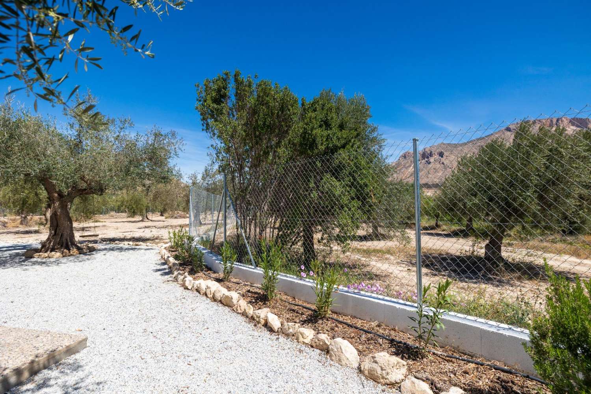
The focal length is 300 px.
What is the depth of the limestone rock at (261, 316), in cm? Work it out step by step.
Edge pixels: (253, 311), (269, 311)
Physical span ≈ 22.2 cm
Apparent span = 269 − 253 = 16 px
Distance = focal length × physical span ÷ apparent span = 300 × 22.2 ÷ 16 = 416.2 cm
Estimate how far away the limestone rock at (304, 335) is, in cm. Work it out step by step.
Edge pixels: (295, 334), (315, 334)
Physical span ≈ 22.6 cm
Apparent span = 315 − 295 = 20 px
Distance = focal length × physical span ÷ apparent span = 300 × 22.6 ÷ 20 = 339.0 cm
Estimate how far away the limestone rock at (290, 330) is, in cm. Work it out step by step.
Edge pixels: (281, 328), (298, 328)
Physical span ≈ 21.3 cm
Apparent span = 298 − 281 = 17 px
Distance = focal length × physical span ÷ apparent span = 300 × 21.3 ÷ 17 = 375.9 cm
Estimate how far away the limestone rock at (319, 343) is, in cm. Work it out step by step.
Edge pixels: (312, 338), (329, 345)
Physical span ≈ 20.2 cm
Apparent span = √((329 − 312)² + (345 − 338)²) = 18 px
Distance = focal length × physical span ÷ apparent span = 300 × 20.2 ÷ 18 = 336.7 cm
